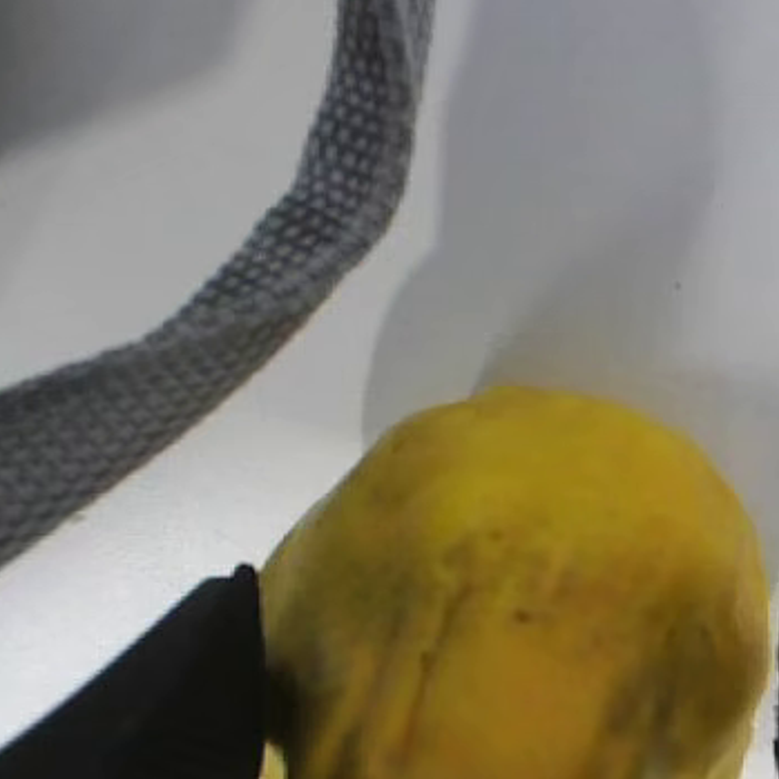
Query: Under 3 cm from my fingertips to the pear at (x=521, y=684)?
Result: yes
